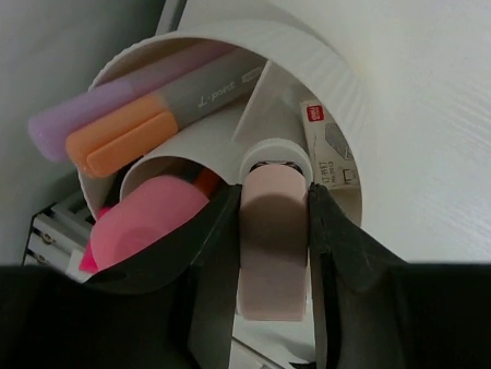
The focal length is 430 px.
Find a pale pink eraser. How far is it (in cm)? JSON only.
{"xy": [274, 189], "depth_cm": 12.7}
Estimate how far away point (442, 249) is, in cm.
28.4
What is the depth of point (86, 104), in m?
0.175
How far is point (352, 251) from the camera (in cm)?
8.6
